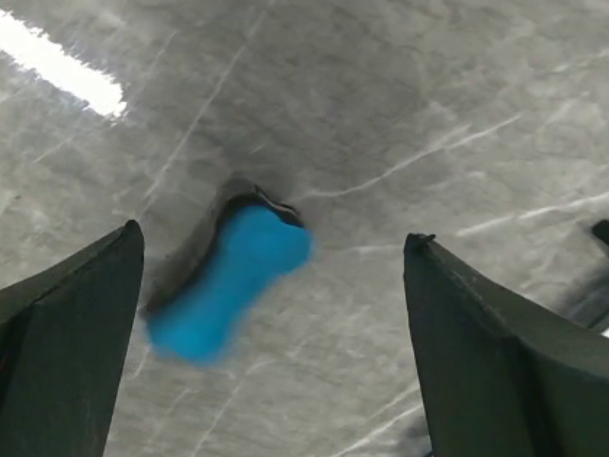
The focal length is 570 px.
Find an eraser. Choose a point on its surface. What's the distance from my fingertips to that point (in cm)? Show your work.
Where the fingertips would meet: pixel (273, 243), depth ~ 14.9 cm
Eraser: pixel (228, 278), depth ~ 21.4 cm
Forward = object depth - fingertip depth = 21.4 - 14.9 = 6.5 cm
Right of the fingertips ~ -1.9 cm
Down from the fingertips ~ 2.1 cm
Distance = sqrt(forward**2 + right**2 + down**2) = sqrt(6.5**2 + (-1.9)**2 + 2.1**2) = 7.1 cm
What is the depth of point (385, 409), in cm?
28.8
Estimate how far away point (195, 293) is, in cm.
22.4
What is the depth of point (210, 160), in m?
0.217
